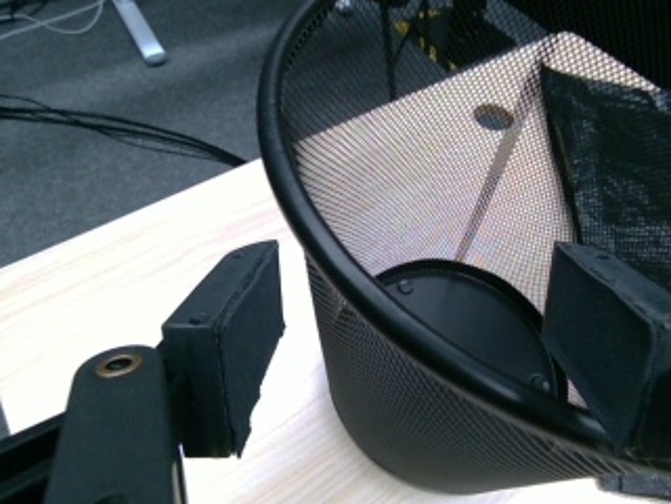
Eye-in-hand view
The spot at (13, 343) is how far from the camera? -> 1.2 feet
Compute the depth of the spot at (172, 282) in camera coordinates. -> 1.3 feet
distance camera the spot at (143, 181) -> 4.3 feet
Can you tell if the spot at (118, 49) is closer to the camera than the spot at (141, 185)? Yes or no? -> no
